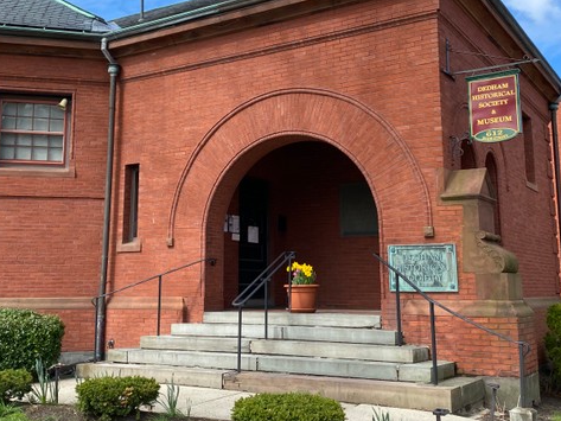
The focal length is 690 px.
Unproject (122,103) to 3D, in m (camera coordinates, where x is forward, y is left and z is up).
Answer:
(12.52, 2.89, 1.96)

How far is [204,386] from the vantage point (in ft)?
29.5

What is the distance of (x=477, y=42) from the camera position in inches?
436

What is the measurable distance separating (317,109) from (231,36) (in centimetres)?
213

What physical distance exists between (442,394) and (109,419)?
11.4 feet

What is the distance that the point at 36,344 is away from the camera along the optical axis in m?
10.4

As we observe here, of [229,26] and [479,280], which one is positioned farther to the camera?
[229,26]

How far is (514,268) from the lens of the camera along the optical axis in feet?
29.7

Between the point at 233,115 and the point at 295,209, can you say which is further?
the point at 295,209

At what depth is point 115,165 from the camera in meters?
12.4

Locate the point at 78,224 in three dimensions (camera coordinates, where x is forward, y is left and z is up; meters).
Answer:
(12.19, 3.57, -0.25)

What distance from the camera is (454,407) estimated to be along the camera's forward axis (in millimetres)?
7607

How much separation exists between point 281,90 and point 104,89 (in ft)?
12.5

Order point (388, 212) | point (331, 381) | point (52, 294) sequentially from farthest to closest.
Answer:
point (52, 294) → point (388, 212) → point (331, 381)

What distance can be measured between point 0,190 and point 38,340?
9.72ft

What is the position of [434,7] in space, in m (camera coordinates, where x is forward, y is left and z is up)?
(9.46, -2.12, 2.79)

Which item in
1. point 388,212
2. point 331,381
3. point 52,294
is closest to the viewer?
point 331,381

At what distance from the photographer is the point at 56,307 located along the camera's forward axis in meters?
11.8

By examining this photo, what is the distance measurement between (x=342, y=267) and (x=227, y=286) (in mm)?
2234

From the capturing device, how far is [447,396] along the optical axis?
7528 mm

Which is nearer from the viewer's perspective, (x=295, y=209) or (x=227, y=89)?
(x=227, y=89)

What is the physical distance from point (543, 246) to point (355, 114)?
5830 mm

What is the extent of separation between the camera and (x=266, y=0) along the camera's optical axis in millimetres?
10634
